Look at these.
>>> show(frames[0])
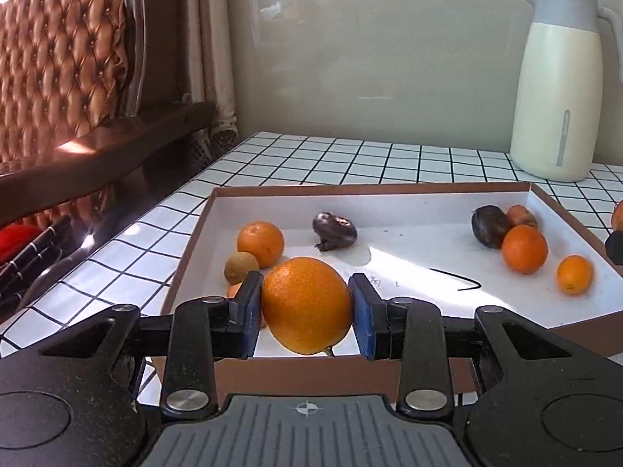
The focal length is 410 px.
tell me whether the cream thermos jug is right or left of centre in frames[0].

right

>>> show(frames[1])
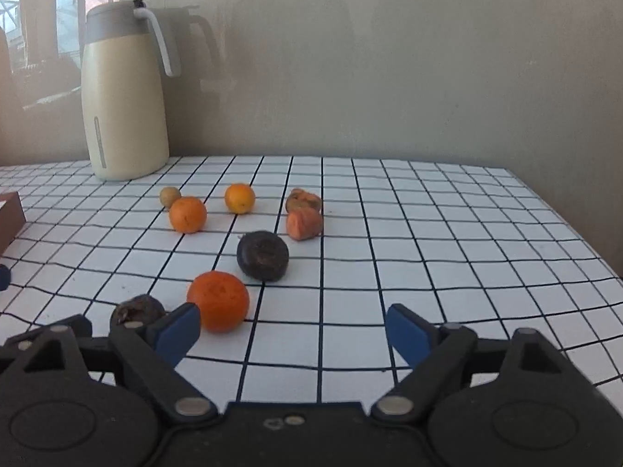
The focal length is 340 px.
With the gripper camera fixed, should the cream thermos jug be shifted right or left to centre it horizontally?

right

